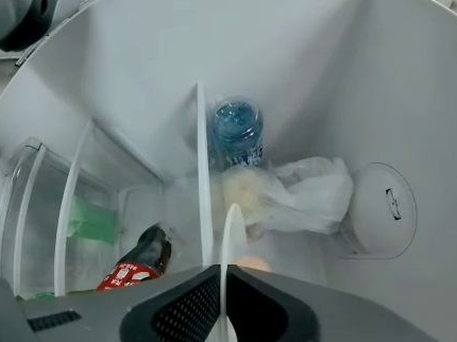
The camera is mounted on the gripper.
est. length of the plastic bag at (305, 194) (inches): 8
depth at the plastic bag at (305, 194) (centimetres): 21
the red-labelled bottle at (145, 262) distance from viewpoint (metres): 0.22
